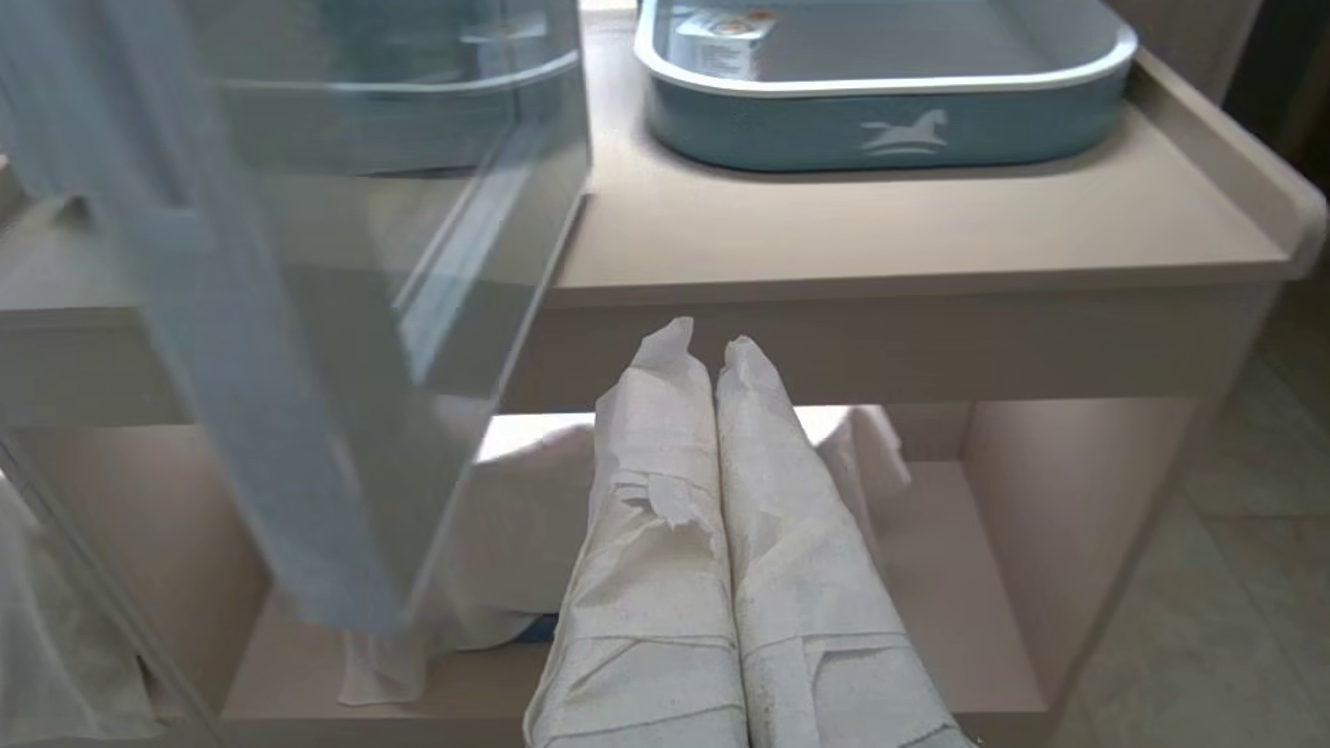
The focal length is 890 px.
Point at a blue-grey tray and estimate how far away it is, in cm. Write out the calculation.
Pixel: (890, 94)
Endpoints: (641, 65), (1130, 65)
Span in pixels = 1130 - 641 = 489 px
Real span: about 32.4 cm
Depth = focal length * real span / span in pixels = 890 * 32.4 / 489 = 59.0 cm
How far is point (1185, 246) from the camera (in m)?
0.51
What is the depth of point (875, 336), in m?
0.54
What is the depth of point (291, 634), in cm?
96.2
